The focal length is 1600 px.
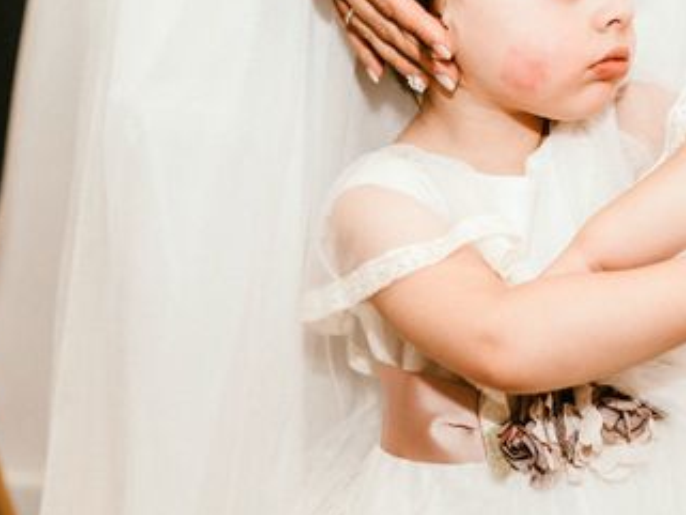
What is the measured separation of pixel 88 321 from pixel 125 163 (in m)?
0.12

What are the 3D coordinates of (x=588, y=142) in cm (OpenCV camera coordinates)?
(16, -8, 106)

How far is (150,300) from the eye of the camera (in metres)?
1.08

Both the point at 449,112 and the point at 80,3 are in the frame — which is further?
the point at 80,3

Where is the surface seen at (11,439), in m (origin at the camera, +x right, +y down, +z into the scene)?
(-0.39, 0.21, 1.89)

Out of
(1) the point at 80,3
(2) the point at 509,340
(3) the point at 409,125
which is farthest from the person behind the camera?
(1) the point at 80,3

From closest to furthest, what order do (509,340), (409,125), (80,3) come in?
(509,340)
(409,125)
(80,3)

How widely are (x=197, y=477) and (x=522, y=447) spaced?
231 mm

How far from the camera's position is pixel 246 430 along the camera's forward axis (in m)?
1.09

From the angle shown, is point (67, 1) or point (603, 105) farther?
point (67, 1)

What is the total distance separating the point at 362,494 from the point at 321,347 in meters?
0.12

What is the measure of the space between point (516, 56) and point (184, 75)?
9.2 inches

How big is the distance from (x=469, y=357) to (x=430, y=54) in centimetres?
20

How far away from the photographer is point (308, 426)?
1116 millimetres

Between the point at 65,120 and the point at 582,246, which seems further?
the point at 65,120

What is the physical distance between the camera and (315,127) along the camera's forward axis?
1085 millimetres

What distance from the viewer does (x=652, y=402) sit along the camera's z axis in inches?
40.4

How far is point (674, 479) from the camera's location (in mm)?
996

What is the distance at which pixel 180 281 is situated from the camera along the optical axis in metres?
1.08

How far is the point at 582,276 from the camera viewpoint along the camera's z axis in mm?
942

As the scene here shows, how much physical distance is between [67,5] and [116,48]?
2.29 ft

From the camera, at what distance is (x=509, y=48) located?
0.98m

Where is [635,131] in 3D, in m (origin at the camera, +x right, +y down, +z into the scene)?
(0.20, -0.09, 1.08)
